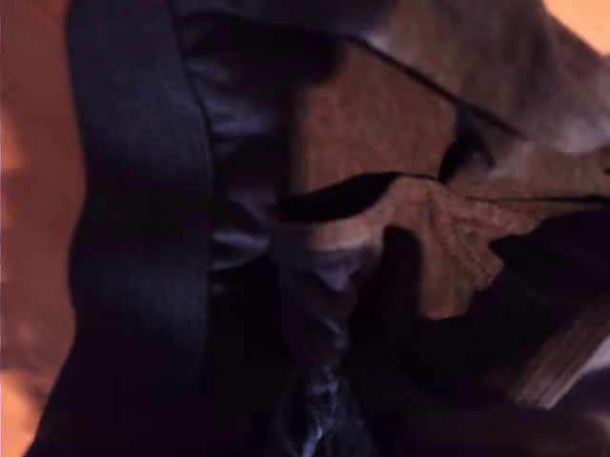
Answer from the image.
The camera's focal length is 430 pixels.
**Question:** camera to the spot at (x=423, y=182) distance pls
**Answer:** Its depth is about 0.125 metres.

**Question:** Is the camera closer to the spot at (x=348, y=346) than to the spot at (x=477, y=288)?
**Answer:** yes

**Question:** I'm checking: the spot at (x=31, y=147) further than 0.09 metres from the camera?
**Answer:** yes

**Question:** Which is farther from the spot the photo was taken from, the spot at (x=181, y=427) or the spot at (x=468, y=326)?
**Answer:** The spot at (x=468, y=326) is further.

**Question:** Please give distance of the spot at (x=181, y=427) from the spot at (x=468, y=326).
**Answer:** Around 0.099 metres, point to point.

**Question:** I need to know: is the spot at (x=581, y=112) over 0.24 metres from the camera?
**Answer:** no

